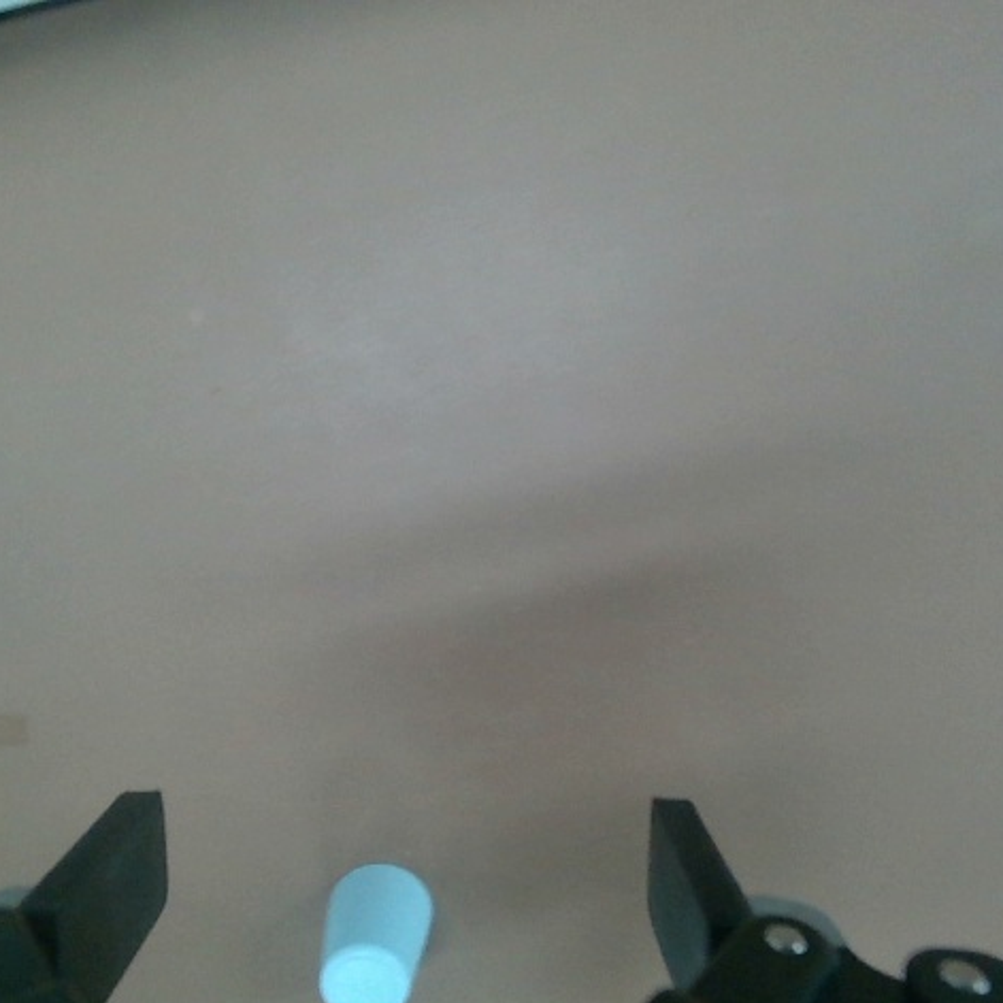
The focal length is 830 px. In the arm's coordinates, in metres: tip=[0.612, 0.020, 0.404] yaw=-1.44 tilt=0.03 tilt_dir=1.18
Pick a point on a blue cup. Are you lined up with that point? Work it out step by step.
Blue cup: pixel (375, 967)
Spot straight below the gripper: (464, 541)
Offset right in the picture ≈ -0.058 m
Offset up in the picture ≈ -0.258 m
Picture right, in the arm's axes = (cos(yaw), sin(yaw)) = (cos(-1.44), sin(-1.44)) = (0.130, -0.991)
Picture up, in the arm's axes = (-sin(yaw), cos(yaw)) = (0.991, 0.130)
Move = offset right × picture right + offset up × picture up = -0.058 × (0.130, -0.991) + (-0.258) × (0.991, 0.130) = (-0.263, 0.024) m
Goal = tip + move = (0.612, 0.020) + (-0.263, 0.024) = (0.349, 0.044) m
Distance to move = √((-0.263)² + 0.024²) = 0.264 m
Lined up (within 0.02 m)? 0.264 ≥ 0.02, so no
